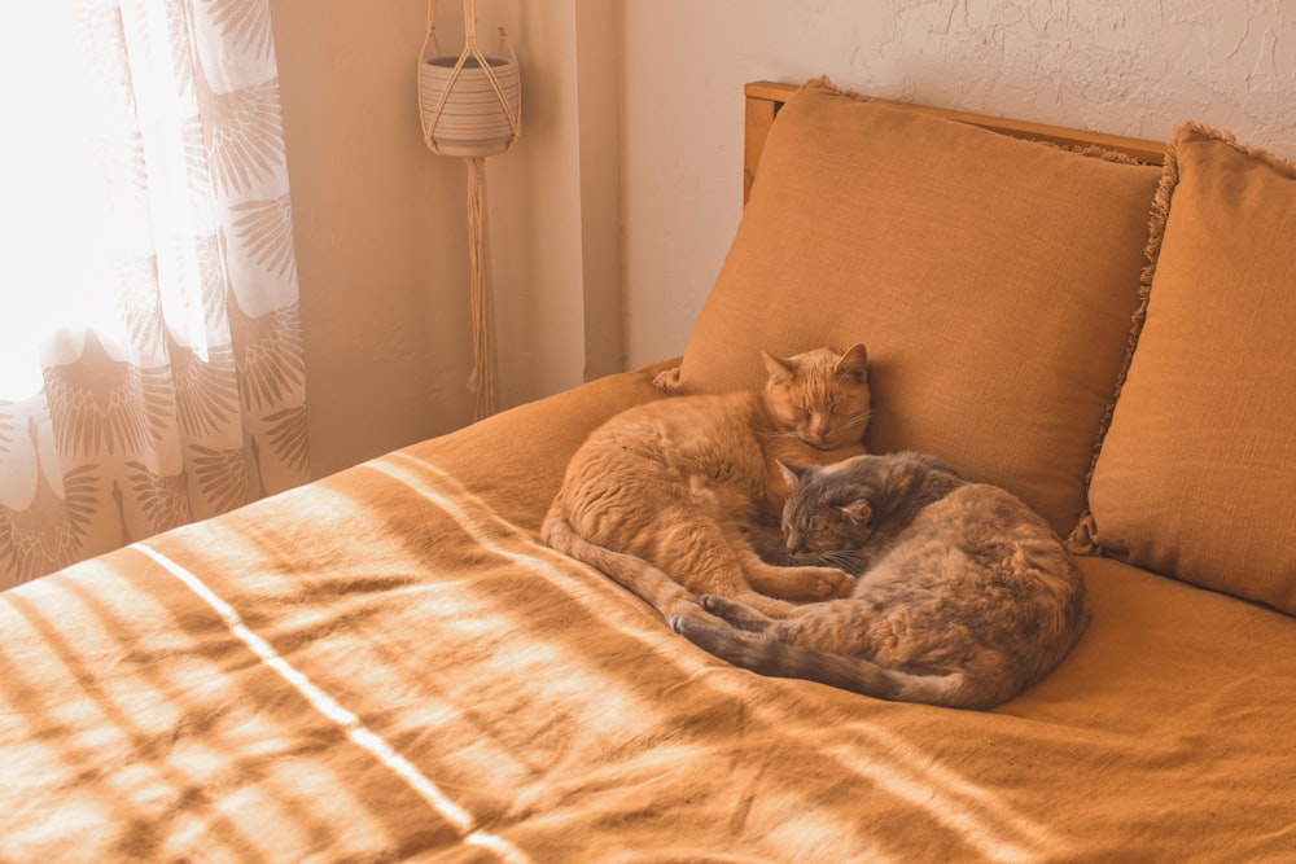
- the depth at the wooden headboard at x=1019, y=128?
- 2.83 meters
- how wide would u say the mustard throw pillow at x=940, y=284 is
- 0.58 meters
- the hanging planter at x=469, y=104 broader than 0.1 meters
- Yes
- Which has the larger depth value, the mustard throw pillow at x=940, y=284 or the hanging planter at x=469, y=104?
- The hanging planter
